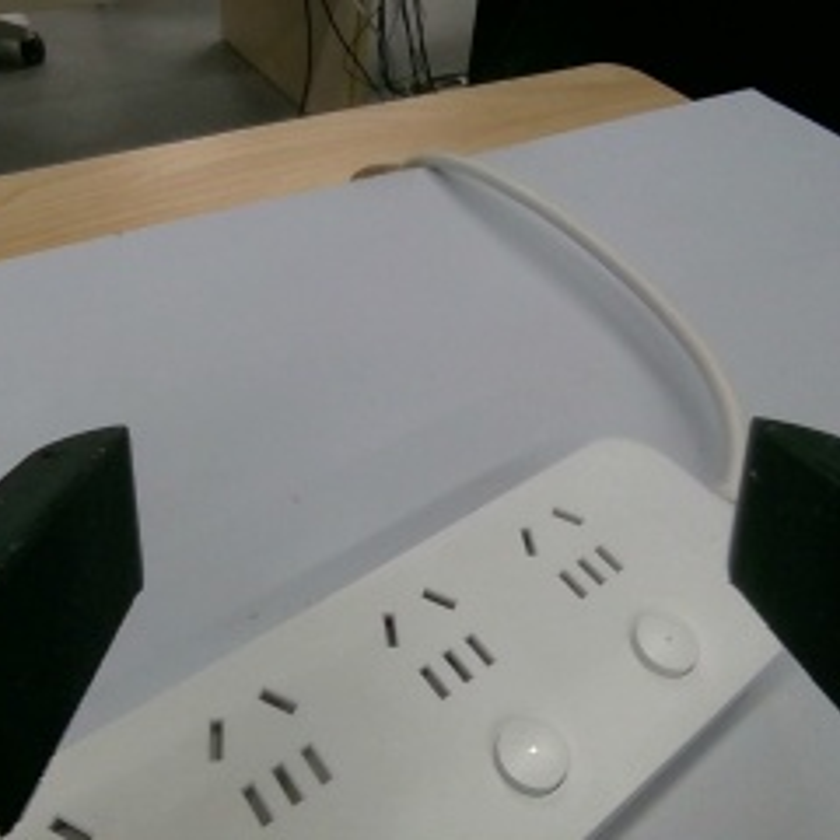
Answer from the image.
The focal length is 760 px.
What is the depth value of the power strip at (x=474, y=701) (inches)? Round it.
6 in.

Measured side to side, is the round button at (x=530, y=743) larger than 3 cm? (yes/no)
No.

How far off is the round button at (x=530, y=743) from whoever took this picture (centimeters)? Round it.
15 cm.

